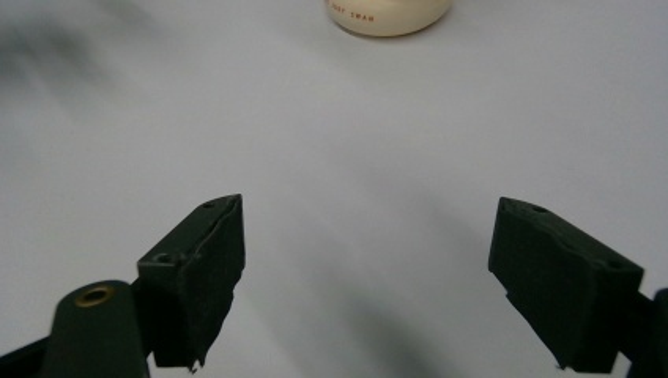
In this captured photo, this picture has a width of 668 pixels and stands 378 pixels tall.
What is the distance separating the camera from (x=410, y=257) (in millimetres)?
159

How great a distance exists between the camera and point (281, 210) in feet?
0.600

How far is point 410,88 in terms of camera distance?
22.3cm

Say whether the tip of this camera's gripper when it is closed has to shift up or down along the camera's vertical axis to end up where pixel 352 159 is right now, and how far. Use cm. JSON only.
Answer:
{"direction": "up", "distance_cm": 2.3}

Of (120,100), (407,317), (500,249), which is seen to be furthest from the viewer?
(120,100)

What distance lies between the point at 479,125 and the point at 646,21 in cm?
15.5

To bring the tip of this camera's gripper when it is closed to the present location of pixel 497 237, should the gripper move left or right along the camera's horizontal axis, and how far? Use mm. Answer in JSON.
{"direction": "right", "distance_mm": 37}

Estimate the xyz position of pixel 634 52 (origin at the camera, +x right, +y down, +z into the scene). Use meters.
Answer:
(0.192, -0.087, 0.218)

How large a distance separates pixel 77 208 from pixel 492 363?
0.231 metres

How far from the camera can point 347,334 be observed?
144mm

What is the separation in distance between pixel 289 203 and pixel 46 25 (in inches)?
13.60

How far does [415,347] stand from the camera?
0.452ft

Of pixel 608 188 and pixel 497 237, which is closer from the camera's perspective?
pixel 497 237

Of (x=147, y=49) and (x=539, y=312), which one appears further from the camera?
(x=147, y=49)

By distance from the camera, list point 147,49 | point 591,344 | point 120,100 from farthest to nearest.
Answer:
point 147,49 → point 120,100 → point 591,344

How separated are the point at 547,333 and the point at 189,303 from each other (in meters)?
0.078

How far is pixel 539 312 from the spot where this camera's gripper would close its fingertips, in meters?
0.056

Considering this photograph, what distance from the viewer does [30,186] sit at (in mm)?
216

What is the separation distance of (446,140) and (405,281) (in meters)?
0.087

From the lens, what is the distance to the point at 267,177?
196mm

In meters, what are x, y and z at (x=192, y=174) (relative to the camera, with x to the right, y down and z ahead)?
(-0.084, -0.009, 0.205)

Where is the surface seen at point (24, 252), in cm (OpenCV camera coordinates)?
(-17.1, 3.5, 18.8)

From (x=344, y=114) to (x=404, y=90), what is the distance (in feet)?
0.141

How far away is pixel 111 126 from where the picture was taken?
9.43 inches

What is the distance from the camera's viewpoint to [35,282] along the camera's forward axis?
0.177m

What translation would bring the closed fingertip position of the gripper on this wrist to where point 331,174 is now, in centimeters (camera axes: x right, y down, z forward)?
(-1.0, -1.5, 8.0)

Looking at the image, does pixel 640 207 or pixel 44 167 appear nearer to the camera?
pixel 640 207
